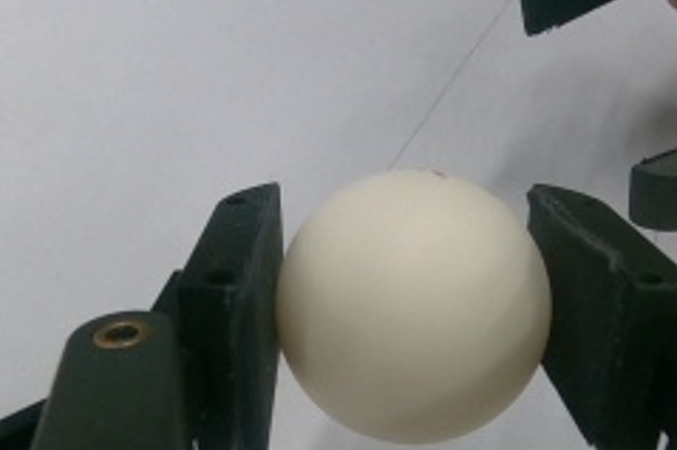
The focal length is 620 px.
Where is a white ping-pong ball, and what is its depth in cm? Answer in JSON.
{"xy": [412, 281], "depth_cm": 6.9}
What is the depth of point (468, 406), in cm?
7.4
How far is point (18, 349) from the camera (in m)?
0.158
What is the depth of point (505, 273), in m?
0.073
